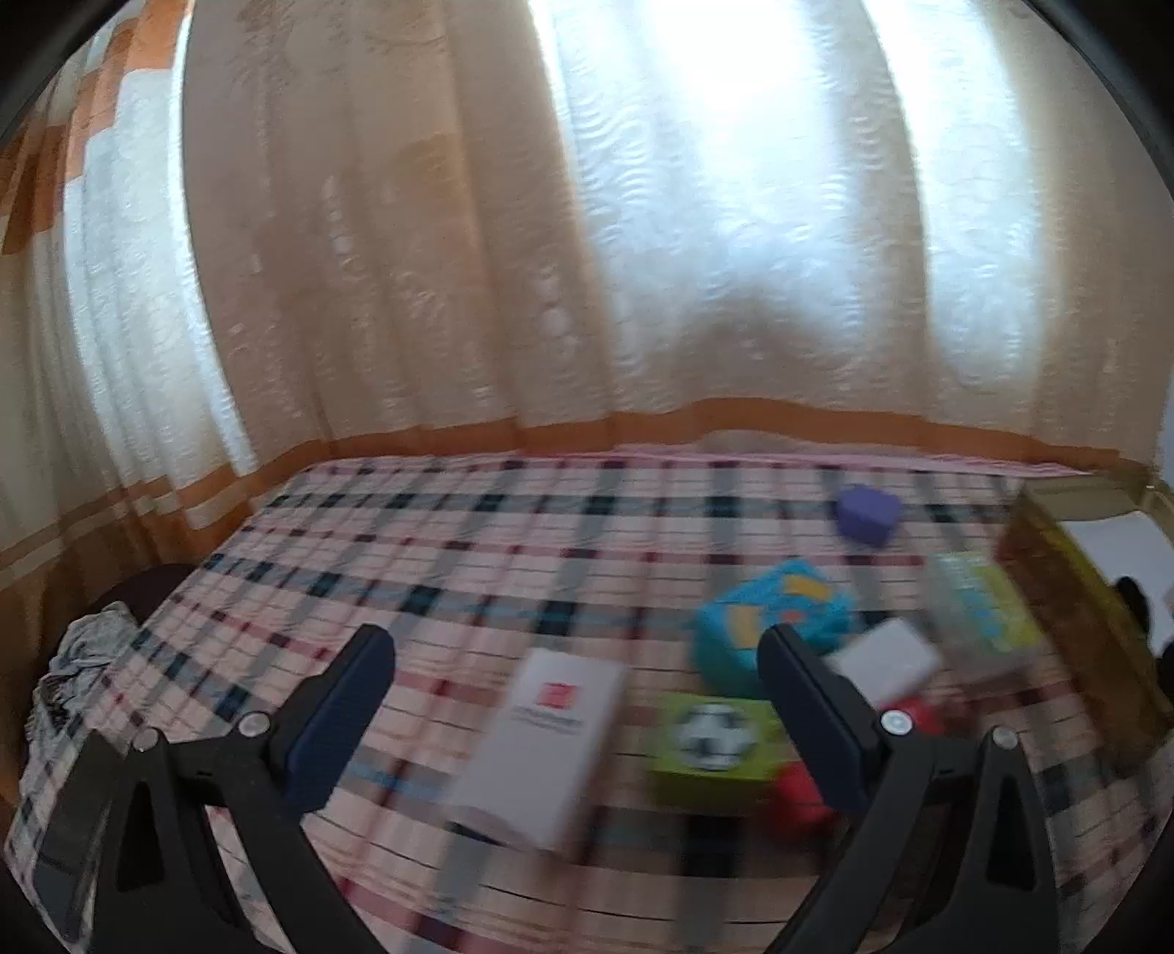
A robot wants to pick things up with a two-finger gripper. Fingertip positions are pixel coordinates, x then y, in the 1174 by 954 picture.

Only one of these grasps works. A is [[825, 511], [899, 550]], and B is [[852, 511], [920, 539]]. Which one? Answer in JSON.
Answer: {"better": "A", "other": "finger_hits_object"}

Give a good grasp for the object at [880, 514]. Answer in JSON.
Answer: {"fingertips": [[825, 506], [910, 536]]}

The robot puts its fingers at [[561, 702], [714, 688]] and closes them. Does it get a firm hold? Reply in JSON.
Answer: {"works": false, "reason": "finger_hits_object"}

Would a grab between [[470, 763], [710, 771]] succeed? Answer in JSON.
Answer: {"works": false, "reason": "blocked"}

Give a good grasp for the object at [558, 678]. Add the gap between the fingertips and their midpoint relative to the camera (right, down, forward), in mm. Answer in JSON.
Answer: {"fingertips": [[525, 874], [633, 684]], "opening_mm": 90, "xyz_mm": [4, 99, 142]}

